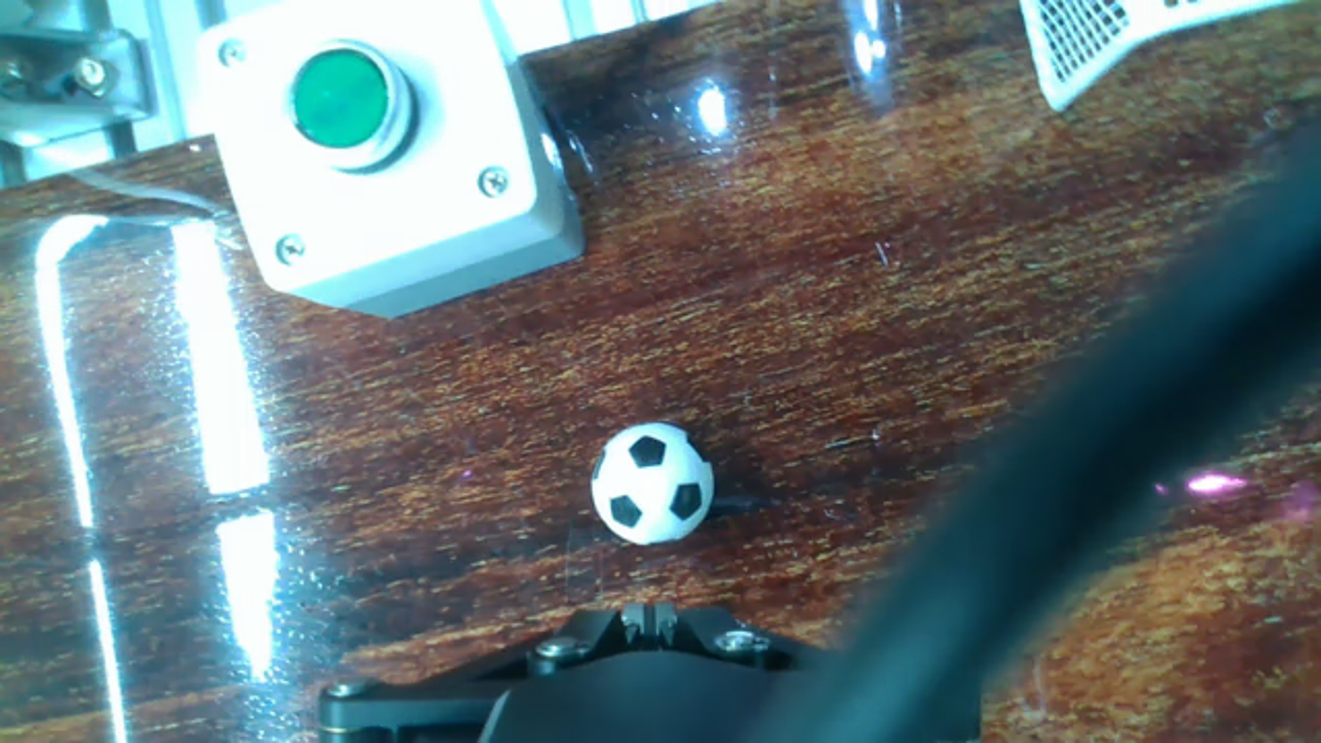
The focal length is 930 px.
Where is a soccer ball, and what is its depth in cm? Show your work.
Location: (653, 481)
Edge pixels: (613, 437), (689, 533)
Size in the image = sqrt((689 - 613)^2 + (533 - 437)^2) = 122 px
Physical size: about 3.5 cm
Depth = focal length * physical size / size in the image = 930 * 3.5 / 122 = 26.7 cm
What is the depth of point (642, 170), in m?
0.298
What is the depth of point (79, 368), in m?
0.309
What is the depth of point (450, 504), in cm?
29.7
